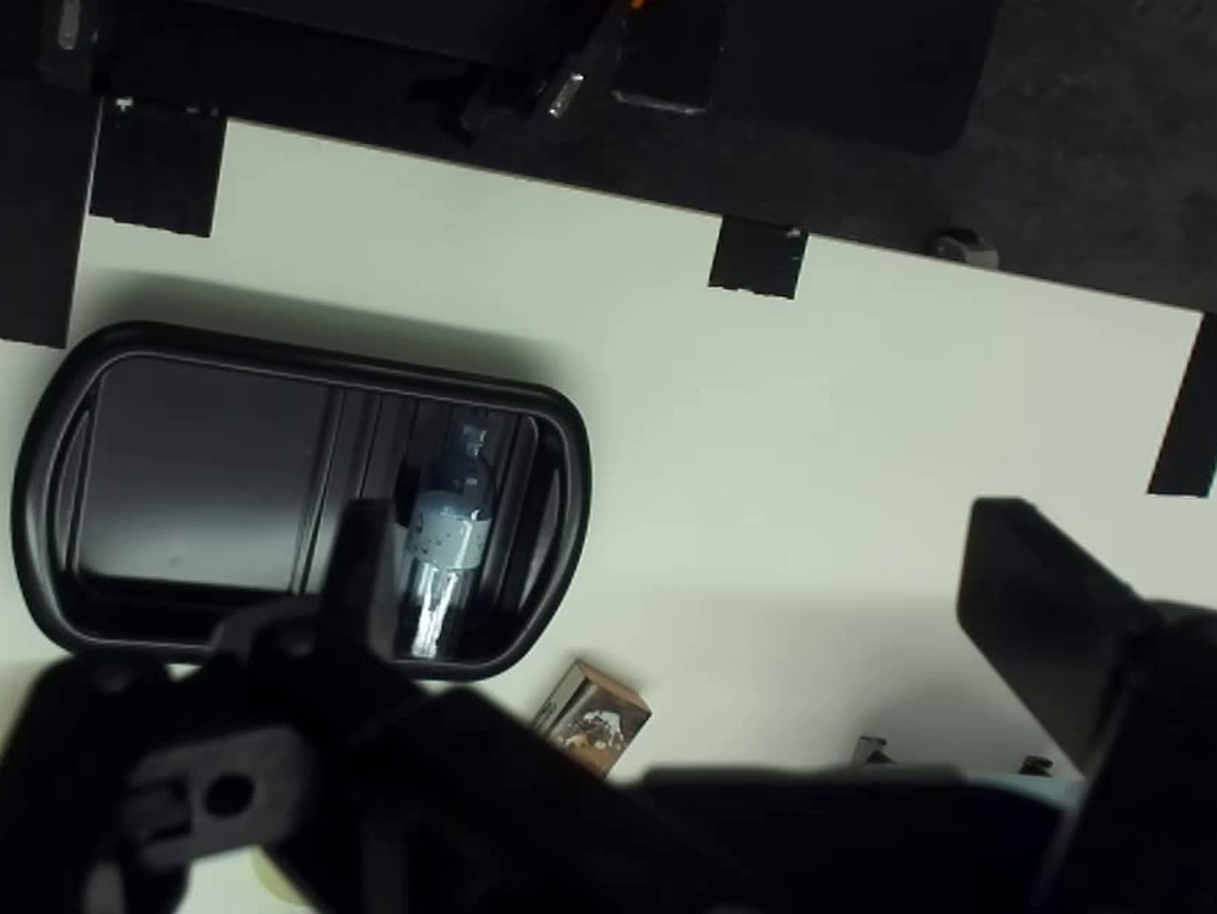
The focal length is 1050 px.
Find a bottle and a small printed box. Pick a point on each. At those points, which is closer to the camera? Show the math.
Bottle: at (448, 523), depth ≈ 48.0 cm
Small printed box: at (596, 720), depth ≈ 53.6 cm
Depths: 48.0 < 53.6
Answer: bottle
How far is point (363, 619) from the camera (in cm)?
12.5
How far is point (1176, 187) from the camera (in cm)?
136.6
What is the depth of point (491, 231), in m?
0.481
